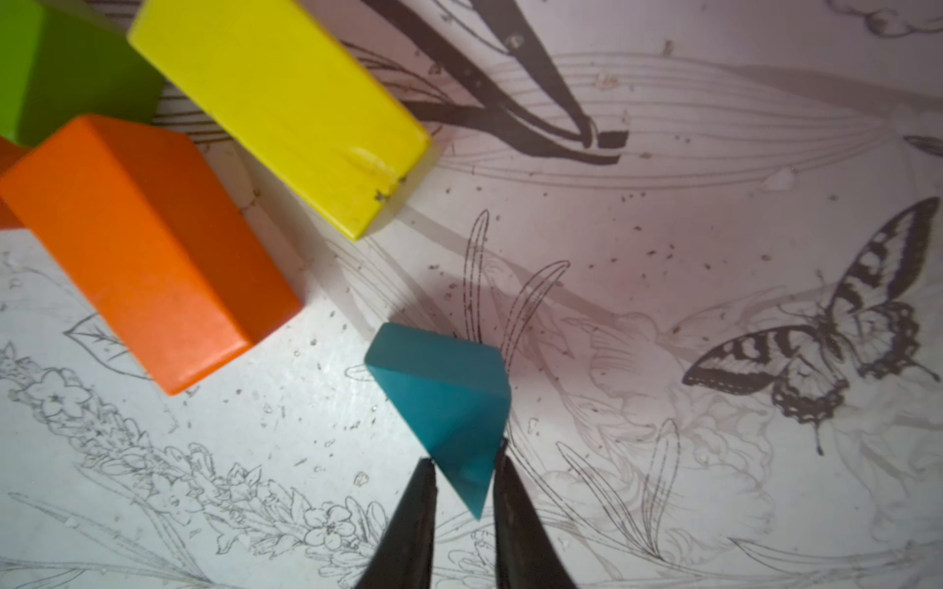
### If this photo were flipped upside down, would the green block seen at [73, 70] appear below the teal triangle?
yes

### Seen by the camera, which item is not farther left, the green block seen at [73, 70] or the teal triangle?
the teal triangle

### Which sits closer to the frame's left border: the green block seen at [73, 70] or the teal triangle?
the green block

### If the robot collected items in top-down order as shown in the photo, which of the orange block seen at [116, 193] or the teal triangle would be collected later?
the teal triangle

